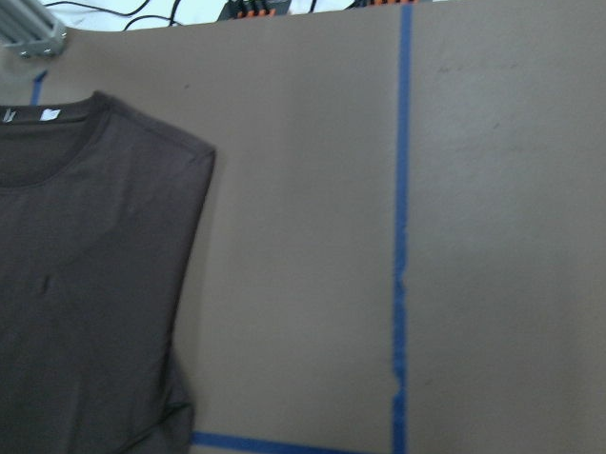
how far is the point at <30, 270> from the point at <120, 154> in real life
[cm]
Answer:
14.0 centimeters
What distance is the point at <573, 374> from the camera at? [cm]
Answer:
29.9 centimeters
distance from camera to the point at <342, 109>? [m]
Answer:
0.401 meters
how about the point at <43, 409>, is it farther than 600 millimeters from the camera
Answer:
no
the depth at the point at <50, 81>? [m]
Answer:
0.491 meters
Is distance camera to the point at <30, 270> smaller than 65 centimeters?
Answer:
yes
